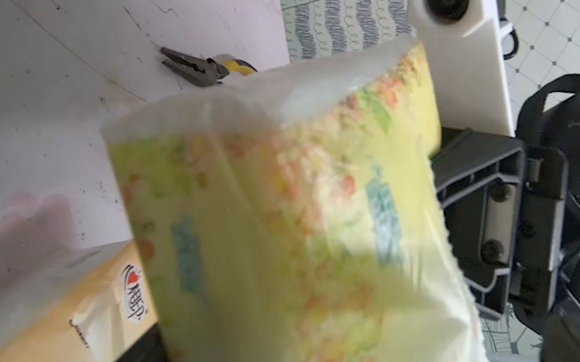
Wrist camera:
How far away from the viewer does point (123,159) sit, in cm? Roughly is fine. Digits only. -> 9
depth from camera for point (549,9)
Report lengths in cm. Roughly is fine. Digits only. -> 58
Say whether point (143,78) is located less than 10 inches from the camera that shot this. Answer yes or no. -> No.
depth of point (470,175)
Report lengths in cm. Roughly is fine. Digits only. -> 15
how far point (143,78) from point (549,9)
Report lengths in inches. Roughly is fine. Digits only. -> 23
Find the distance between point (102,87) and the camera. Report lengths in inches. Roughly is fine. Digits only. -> 12
